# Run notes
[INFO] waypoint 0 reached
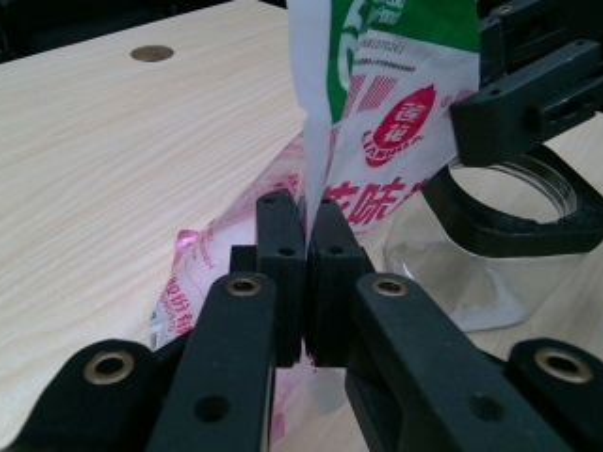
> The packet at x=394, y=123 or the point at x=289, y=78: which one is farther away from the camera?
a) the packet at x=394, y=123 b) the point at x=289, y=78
b
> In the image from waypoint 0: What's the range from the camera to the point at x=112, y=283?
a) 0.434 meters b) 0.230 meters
b
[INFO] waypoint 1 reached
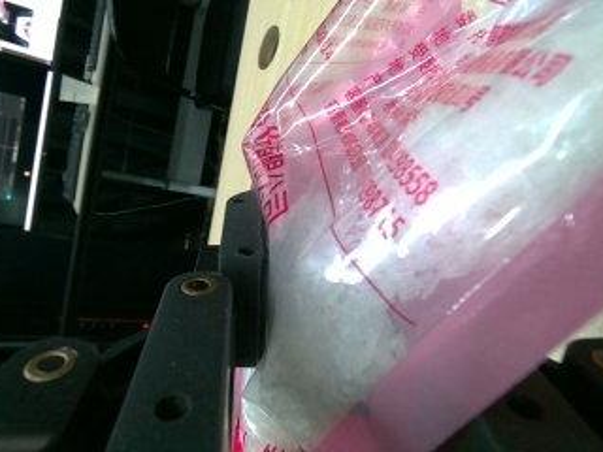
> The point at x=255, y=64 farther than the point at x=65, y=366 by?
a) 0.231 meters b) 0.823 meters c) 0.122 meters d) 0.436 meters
d
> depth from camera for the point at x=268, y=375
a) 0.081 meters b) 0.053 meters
a
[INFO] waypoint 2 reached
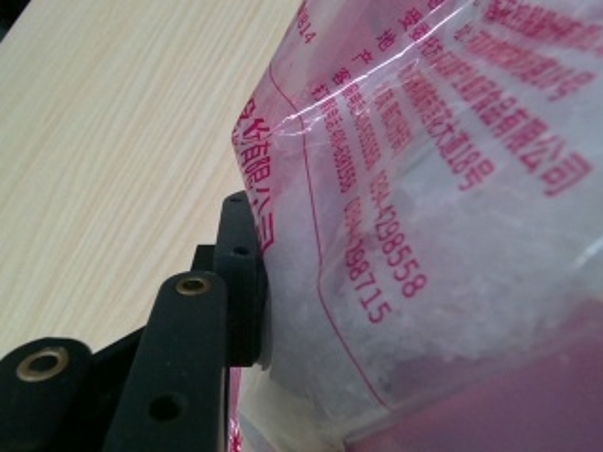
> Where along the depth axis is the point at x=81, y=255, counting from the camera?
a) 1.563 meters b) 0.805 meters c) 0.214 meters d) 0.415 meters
c
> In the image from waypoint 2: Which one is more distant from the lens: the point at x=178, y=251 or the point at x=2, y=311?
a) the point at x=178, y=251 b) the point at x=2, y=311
b
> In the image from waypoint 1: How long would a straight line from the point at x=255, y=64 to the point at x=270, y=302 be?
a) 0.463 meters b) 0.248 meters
a
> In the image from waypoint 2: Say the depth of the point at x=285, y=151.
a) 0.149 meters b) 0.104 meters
b
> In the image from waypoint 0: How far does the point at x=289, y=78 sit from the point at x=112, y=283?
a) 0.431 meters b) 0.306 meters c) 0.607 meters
b
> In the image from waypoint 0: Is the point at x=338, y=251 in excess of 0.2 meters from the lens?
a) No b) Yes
a
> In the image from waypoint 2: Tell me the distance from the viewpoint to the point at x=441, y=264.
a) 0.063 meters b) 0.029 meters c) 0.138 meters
a
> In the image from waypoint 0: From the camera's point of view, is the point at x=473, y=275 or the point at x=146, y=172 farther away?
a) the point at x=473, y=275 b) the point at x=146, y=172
b
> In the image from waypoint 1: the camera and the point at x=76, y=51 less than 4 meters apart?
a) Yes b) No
a
